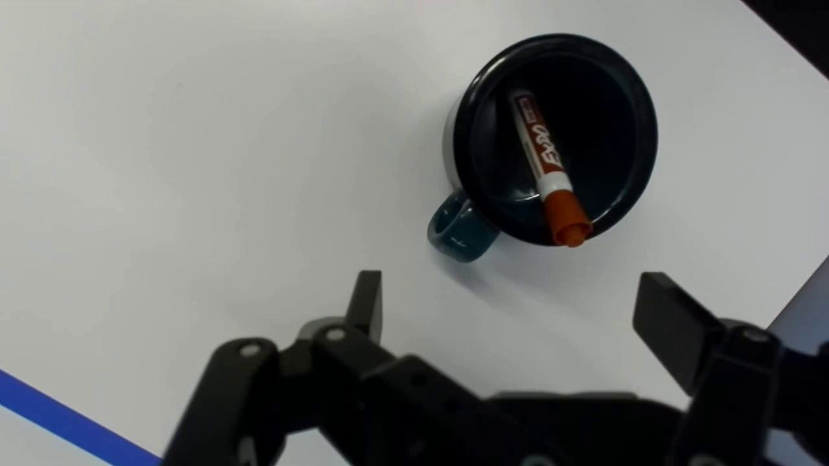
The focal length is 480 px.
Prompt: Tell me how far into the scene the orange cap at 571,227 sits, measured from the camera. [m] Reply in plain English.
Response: From the lens, the orange cap at 571,227 is about 0.232 meters away.

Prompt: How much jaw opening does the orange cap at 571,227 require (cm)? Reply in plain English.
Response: In reality, the orange cap at 571,227 is 1.7 centimeters wide.

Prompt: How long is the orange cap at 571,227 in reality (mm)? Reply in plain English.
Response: The true length of the orange cap at 571,227, not its pixel size, is 30 millimeters.

